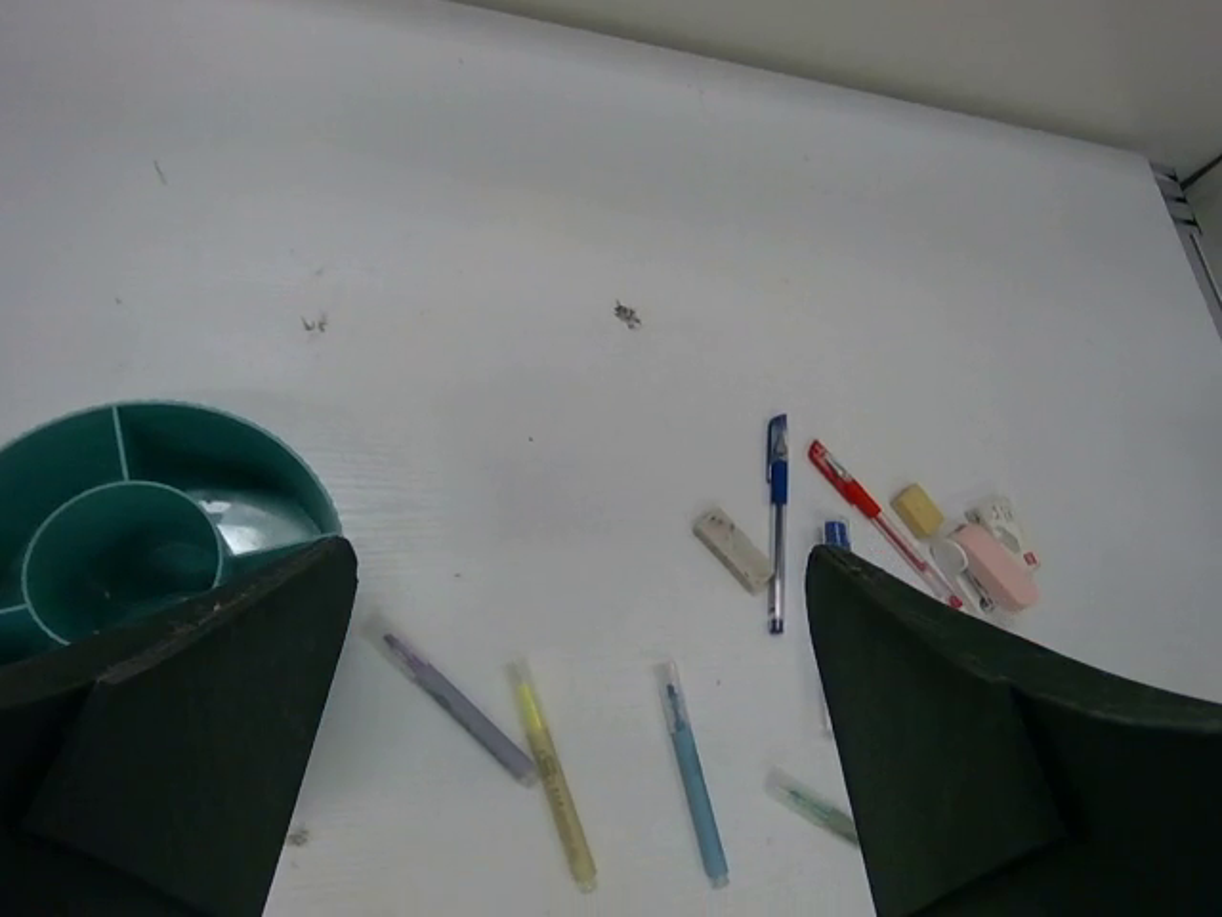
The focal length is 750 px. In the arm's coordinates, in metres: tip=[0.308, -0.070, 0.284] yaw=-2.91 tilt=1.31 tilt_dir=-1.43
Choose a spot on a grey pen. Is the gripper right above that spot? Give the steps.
Grey pen: pixel (455, 709)
Where the gripper would land: (427, 699)
Gap right in the image: about 0.015 m
Gap up in the image: about -0.006 m
Image right, in the arm's axes = (cos(yaw), sin(yaw)) = (cos(-2.91), sin(-2.91)) = (-0.973, -0.230)
Image up, in the arm's axes = (-sin(yaw), cos(yaw)) = (0.230, -0.973)
Move = gap right * image right + gap up * image up = 0.015 * (-0.973, -0.230) + (-0.006) * (0.230, -0.973) = (-0.016, 0.002) m
Target = tip + move = (0.308, -0.070) + (-0.016, 0.002) = (0.292, -0.068) m
Length of the move = sqrt((-0.016)^2 + 0.002^2) = 0.016 m
Lined up (within 0.02 m)? 0.016 < 0.02, so yes
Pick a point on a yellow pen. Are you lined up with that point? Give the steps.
Yellow pen: pixel (556, 805)
Where the gripper would land: (427, 699)
Gap right in the image: about 0.070 m
Gap up in the image: about -0.050 m
Image right, in the arm's axes = (cos(yaw), sin(yaw)) = (cos(-2.91), sin(-2.91)) = (-0.973, -0.230)
Image up, in the arm's axes = (-sin(yaw), cos(yaw)) = (0.230, -0.973)
Move = gap right * image right + gap up * image up = 0.070 * (-0.973, -0.230) + (-0.050) * (0.230, -0.973) = (-0.080, 0.033) m
Target = tip + move = (0.308, -0.070) + (-0.080, 0.033) = (0.228, -0.037) m
Length of the move = sqrt((-0.080)^2 + 0.033^2) = 0.087 m
Lined up (within 0.02 m)? 0.087 >= 0.02, so no
